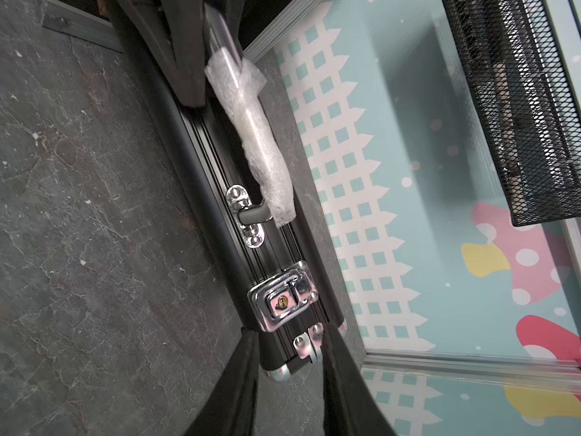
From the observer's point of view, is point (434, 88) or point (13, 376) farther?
point (434, 88)

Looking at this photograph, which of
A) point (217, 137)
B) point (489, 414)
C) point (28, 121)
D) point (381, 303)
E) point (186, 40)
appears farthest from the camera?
point (381, 303)

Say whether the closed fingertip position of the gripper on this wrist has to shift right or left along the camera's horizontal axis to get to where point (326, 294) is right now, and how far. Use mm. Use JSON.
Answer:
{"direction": "right", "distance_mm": 25}

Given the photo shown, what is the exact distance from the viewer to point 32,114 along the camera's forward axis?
208 millimetres

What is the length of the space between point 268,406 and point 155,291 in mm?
225

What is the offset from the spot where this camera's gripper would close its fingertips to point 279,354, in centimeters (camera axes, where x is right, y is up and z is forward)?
(-0.5, -2.5, 4.6)

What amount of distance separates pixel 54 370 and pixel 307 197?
18.72 inches

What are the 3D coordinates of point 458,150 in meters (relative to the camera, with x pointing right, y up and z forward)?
(0.341, 0.129, 0.498)

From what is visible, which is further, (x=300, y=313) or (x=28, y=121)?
(x=28, y=121)

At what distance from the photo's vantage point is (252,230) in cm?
14.6

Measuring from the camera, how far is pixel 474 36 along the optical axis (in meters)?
0.32

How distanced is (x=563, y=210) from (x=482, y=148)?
0.662ft

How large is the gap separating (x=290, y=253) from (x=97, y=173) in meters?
0.22

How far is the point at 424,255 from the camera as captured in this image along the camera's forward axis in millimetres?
572

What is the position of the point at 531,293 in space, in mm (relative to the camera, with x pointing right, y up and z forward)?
(468, -136, 485)

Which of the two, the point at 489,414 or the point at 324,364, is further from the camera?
the point at 489,414

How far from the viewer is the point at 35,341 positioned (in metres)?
0.18

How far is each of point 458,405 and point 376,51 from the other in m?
0.71

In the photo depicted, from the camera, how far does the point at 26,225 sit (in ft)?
0.63

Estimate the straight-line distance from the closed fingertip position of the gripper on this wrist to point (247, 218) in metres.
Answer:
0.07

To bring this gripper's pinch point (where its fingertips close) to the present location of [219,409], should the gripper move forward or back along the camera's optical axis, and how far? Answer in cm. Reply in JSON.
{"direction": "back", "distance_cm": 3.1}

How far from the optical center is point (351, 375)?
0.216 ft

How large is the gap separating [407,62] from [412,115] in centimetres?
10.2

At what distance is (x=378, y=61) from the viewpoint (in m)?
0.53

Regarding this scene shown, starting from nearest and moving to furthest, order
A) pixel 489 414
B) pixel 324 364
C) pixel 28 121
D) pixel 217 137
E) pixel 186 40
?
pixel 324 364
pixel 186 40
pixel 217 137
pixel 28 121
pixel 489 414

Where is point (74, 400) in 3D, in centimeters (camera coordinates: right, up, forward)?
(-17.3, -13.6, 19.5)

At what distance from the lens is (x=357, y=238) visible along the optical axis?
0.65 meters
